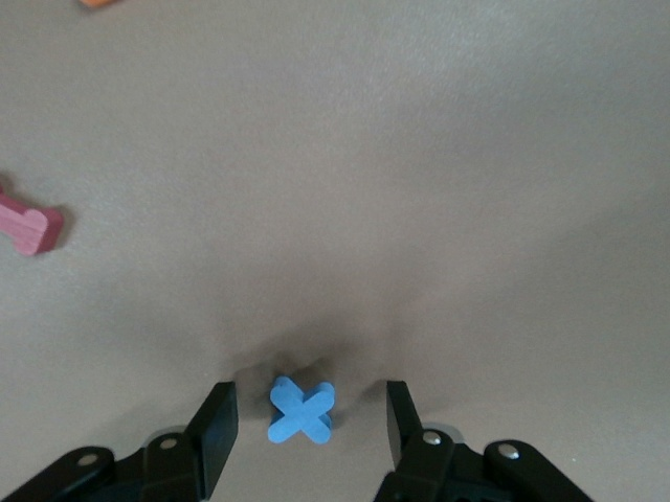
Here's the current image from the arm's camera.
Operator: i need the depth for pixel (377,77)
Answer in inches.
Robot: 5.4 inches.
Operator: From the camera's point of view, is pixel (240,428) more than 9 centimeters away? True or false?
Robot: True.
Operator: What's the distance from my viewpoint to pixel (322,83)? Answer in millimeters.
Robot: 137 millimeters.
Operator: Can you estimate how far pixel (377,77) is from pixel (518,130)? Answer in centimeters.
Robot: 5.3 centimeters.
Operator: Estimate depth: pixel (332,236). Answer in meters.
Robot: 0.147 meters.
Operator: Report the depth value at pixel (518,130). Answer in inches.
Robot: 5.5 inches.
